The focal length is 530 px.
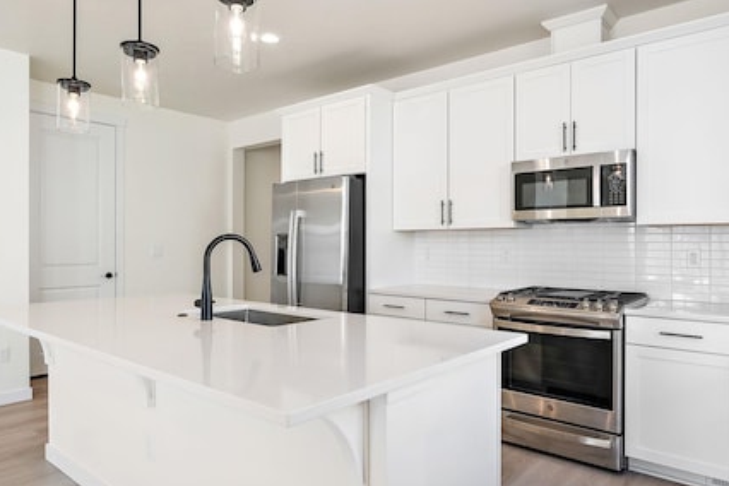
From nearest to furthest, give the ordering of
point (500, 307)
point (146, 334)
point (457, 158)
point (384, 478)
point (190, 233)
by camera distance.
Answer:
1. point (384, 478)
2. point (146, 334)
3. point (500, 307)
4. point (457, 158)
5. point (190, 233)

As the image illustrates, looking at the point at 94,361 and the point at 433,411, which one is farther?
the point at 94,361

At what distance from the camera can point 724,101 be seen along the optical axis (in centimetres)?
266

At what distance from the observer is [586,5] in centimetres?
312

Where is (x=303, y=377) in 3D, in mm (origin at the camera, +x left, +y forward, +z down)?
(146, 1292, 326)

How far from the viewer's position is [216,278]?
607 centimetres

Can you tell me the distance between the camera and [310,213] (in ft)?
13.7

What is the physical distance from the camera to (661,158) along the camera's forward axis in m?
2.86

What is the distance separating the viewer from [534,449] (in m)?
3.05

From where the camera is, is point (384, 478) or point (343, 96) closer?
point (384, 478)

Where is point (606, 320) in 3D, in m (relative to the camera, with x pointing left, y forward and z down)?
(-1.26, 2.74, 0.41)

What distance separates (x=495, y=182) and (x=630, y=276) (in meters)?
1.02

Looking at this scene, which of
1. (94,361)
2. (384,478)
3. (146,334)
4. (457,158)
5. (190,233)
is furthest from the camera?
(190,233)

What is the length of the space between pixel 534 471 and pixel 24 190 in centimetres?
403

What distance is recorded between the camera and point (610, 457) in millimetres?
2750

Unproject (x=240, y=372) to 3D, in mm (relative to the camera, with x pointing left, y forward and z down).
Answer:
(311, 1344, 326)

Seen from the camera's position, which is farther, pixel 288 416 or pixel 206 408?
pixel 206 408

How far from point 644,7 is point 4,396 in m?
5.11

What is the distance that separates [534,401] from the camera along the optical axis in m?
3.04

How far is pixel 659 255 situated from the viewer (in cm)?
316

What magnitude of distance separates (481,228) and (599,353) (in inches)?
47.1

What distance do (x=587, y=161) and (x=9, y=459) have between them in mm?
3678

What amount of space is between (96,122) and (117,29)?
1711 millimetres
